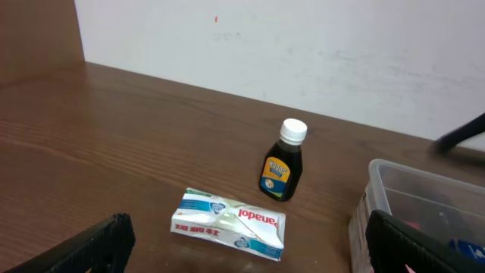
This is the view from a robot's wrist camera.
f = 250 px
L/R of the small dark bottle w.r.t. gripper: right
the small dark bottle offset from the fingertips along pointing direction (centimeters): 19.3
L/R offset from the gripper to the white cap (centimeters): 5.6 right
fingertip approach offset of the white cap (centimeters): 19.2
